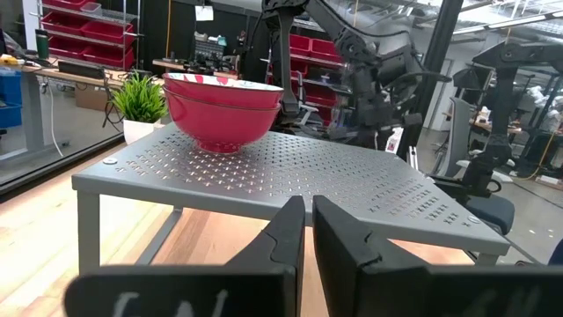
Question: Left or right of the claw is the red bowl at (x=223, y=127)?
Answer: left

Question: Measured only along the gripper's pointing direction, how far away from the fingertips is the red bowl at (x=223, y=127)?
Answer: About 0.147 m.

